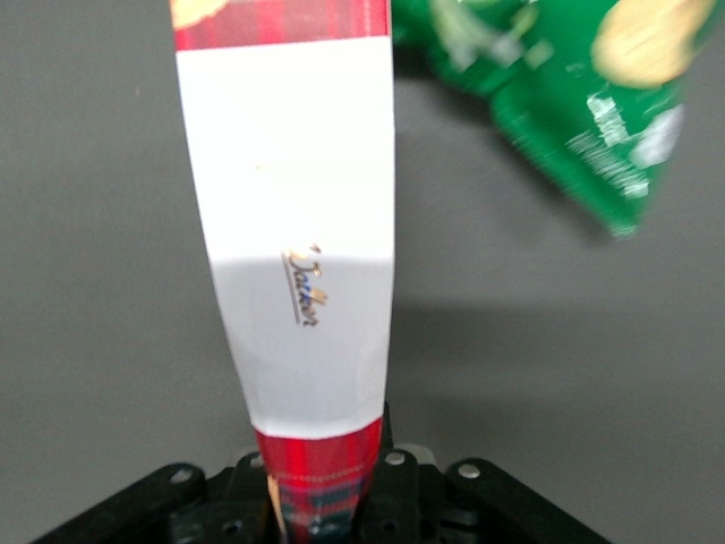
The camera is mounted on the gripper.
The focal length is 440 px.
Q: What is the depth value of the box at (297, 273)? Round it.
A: approx. 7 cm
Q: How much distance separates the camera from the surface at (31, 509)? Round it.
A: approx. 25 cm
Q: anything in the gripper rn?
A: a white package with red plaid ends
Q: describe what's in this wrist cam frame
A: A white package with red plaid ends is close to the camera above a black gripper, with a blurry green snack-style packet at the upper right on a plain grey surface.
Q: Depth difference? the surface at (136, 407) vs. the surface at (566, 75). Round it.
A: approx. 8 cm
